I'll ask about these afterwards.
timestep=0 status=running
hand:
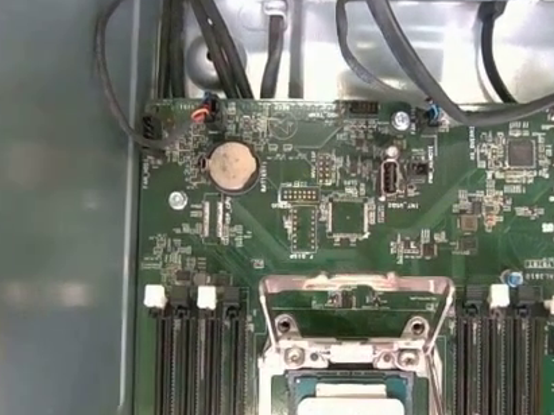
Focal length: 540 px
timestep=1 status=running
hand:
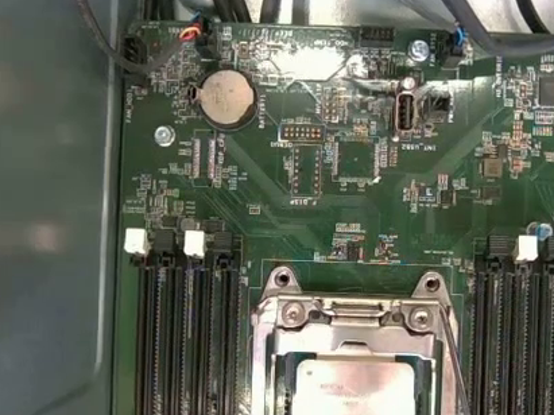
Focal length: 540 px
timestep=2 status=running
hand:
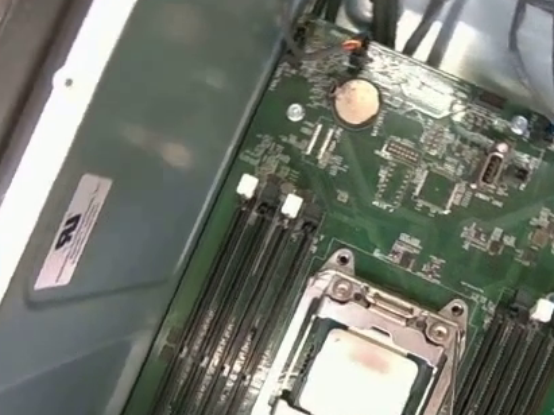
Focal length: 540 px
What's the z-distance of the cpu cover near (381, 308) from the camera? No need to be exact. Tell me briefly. About 228 millimetres from the camera.
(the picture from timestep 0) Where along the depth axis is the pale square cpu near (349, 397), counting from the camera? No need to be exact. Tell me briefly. Estimated at 208 millimetres.
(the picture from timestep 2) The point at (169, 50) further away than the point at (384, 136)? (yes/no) no
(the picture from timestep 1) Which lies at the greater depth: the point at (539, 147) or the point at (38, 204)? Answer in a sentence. That's the point at (539, 147).
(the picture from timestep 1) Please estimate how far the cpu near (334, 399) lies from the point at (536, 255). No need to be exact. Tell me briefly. 87 millimetres or so.
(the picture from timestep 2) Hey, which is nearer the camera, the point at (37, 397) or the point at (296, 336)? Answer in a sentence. That's the point at (37, 397).
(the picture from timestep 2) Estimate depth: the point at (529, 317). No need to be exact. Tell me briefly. 219 millimetres, roughly.
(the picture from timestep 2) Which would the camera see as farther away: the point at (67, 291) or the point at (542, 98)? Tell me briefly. Farther: the point at (542, 98)
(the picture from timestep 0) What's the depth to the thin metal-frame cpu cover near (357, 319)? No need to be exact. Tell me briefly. Roughly 219 millimetres.
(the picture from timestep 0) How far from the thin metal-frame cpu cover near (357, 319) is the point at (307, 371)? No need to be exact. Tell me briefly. About 30 millimetres apart.
